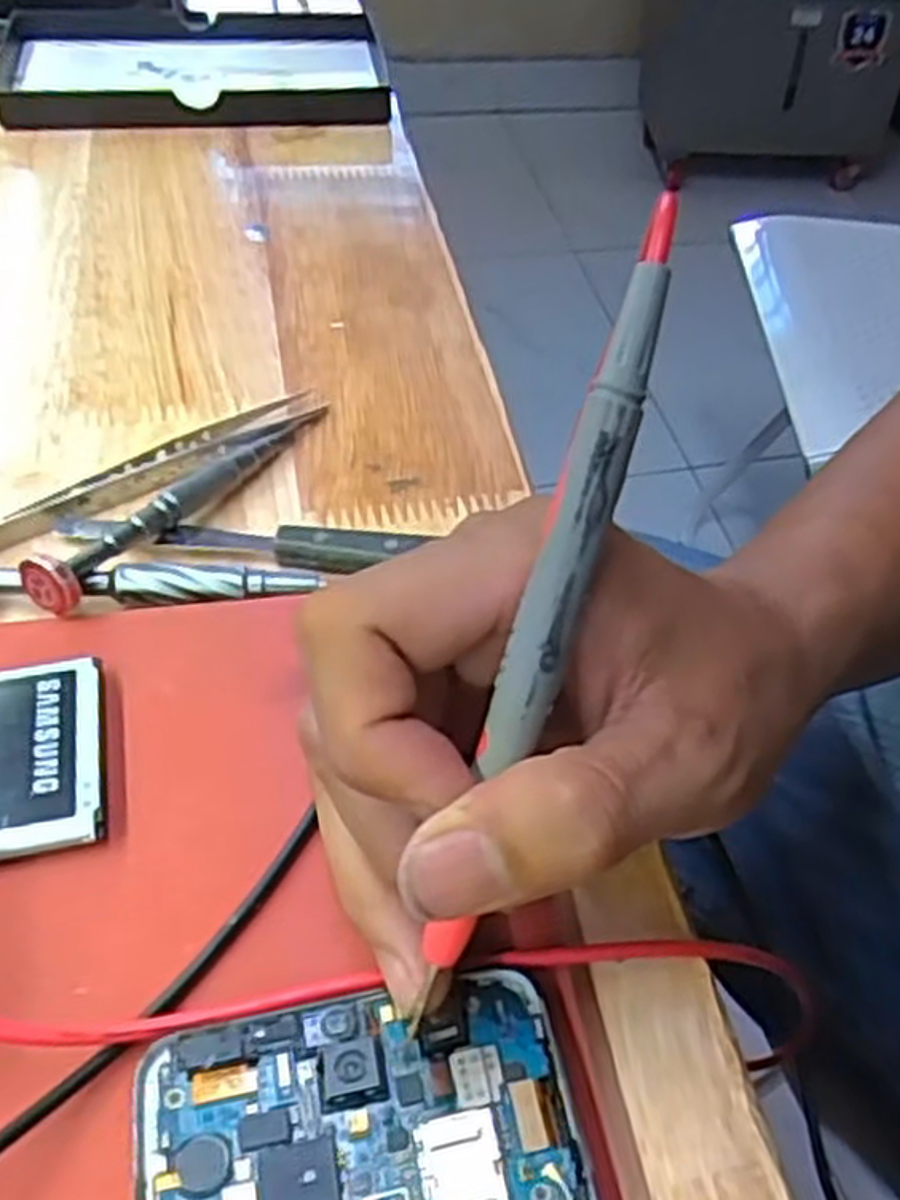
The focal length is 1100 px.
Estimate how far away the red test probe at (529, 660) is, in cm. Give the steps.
Edge pixels: (676, 187), (418, 1024)
True size ≈ 15.4 cm
Size in the image = √((676 − 418)² + (1024 − 187)²) = 876 px
Depth = focal length × true size ÷ size in the image = 1100 × 15.4 ÷ 876 = 19.3 cm
